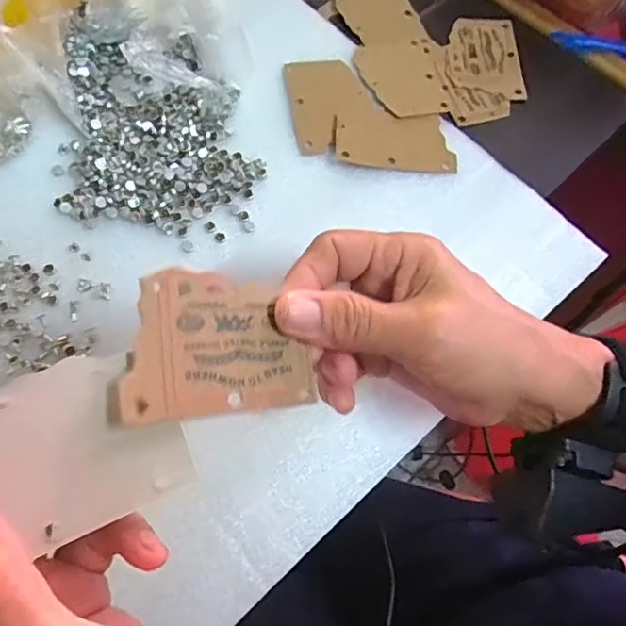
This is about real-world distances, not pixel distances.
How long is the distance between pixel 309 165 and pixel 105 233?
0.435 feet

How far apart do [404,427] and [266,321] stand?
0.370 feet

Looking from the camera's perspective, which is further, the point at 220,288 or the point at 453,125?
the point at 453,125

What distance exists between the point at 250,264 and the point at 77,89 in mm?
170

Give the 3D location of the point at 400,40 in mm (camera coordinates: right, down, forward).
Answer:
(65, -202, 409)

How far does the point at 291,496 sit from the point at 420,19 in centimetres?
36.4

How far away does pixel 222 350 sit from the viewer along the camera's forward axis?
209mm

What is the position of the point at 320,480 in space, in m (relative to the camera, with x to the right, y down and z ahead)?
(0.004, 0.085, 0.281)

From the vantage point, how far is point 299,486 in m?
0.279

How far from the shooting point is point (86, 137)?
1.131ft

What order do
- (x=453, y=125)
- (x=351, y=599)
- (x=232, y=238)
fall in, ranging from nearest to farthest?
(x=232, y=238), (x=453, y=125), (x=351, y=599)

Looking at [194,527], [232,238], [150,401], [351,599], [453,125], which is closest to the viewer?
[150,401]

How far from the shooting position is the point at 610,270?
0.579 meters

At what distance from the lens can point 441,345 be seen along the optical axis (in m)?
0.218

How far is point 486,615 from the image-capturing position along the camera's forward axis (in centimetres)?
35.7

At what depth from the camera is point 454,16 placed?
1.401ft

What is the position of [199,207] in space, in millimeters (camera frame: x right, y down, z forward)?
(-69, -64, 336)

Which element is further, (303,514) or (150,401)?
(303,514)

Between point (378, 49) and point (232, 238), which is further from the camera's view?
point (378, 49)

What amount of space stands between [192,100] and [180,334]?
221mm

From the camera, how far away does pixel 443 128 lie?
1.222 ft

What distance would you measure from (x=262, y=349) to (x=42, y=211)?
0.647 ft

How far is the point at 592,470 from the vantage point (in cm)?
25.4
